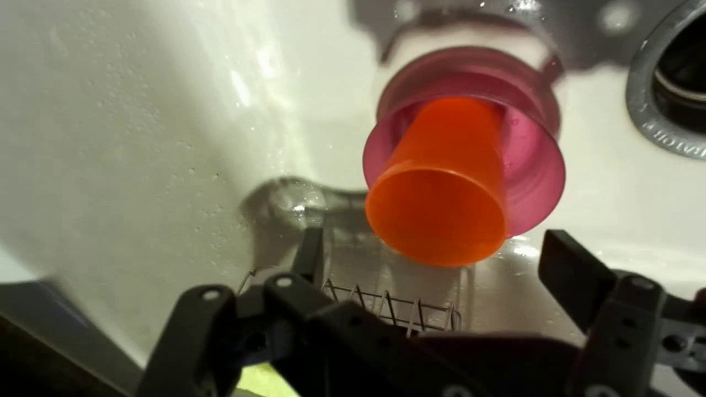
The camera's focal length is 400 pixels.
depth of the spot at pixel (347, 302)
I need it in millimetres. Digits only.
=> 98
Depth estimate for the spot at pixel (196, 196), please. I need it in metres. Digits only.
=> 0.308
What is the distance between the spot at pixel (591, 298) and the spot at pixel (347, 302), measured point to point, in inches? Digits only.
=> 3.2
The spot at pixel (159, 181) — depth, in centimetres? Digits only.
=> 27.8
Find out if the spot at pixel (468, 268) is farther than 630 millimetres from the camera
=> no
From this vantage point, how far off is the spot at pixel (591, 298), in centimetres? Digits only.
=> 12.7
